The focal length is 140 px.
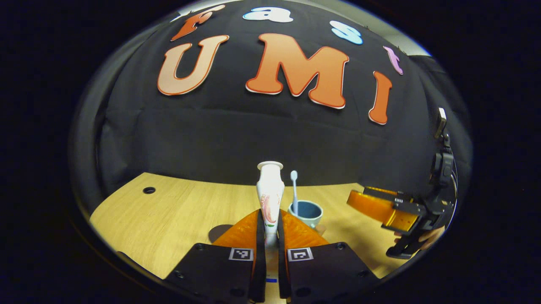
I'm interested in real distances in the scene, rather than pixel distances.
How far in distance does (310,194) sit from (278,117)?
386mm

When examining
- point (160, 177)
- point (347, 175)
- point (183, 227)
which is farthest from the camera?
point (347, 175)

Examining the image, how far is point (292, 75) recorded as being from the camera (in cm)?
40.1

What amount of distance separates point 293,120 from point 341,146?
27.4cm

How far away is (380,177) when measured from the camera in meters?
0.72

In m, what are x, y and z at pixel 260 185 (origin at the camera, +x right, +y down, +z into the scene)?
(-0.010, 0.032, 0.126)

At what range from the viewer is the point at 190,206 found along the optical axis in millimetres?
355

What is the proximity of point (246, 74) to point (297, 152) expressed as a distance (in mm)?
391

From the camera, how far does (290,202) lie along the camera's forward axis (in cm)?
49.2

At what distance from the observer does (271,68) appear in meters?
0.38

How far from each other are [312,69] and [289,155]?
407 millimetres

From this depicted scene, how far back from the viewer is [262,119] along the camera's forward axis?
46.4 centimetres

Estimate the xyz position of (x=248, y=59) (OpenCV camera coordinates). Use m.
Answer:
(-0.082, -0.389, 0.357)

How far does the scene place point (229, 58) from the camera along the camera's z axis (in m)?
0.35

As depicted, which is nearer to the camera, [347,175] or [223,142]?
[223,142]

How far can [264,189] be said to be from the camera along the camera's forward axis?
0.12m

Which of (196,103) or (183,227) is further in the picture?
(196,103)

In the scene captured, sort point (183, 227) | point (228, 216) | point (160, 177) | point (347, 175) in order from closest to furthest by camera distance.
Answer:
point (183, 227)
point (228, 216)
point (160, 177)
point (347, 175)

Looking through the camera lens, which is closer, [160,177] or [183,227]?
[183,227]

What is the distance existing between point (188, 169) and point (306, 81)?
61.4 cm

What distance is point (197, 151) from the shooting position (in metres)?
0.47

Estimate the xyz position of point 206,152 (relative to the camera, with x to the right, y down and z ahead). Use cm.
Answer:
(-25.2, -1.5, 47.9)

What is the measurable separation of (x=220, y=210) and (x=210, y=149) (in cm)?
25.9
